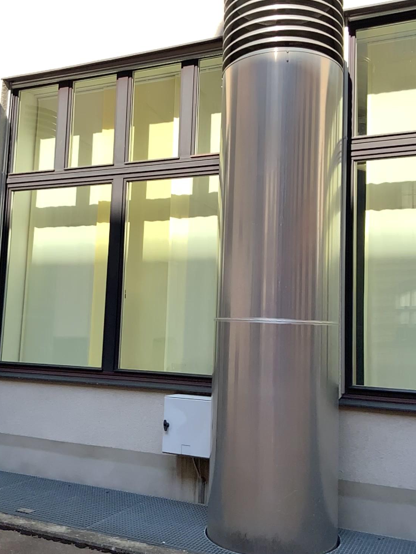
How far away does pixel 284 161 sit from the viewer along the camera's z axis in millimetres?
3590

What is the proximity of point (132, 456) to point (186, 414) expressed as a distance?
0.73m

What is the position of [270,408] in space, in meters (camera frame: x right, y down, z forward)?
(0.36, 0.75, 3.48)

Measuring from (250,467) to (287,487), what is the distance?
0.75 feet

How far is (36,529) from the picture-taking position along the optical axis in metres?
3.68

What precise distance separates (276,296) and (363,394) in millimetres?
1144

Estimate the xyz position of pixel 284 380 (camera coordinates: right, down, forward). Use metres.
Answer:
(0.44, 0.59, 3.48)

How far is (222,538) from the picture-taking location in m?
3.52

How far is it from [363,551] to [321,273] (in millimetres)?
1625

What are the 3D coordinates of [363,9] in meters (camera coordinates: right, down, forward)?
(1.12, -1.94, 4.32)

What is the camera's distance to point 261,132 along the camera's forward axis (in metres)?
3.62

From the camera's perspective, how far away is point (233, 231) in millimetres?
3621

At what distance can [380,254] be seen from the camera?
469cm

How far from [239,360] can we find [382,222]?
1.90m

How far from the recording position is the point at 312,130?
3587mm

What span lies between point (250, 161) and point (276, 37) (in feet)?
2.67

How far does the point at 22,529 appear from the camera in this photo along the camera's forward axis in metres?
3.69

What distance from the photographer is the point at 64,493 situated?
14.9 feet
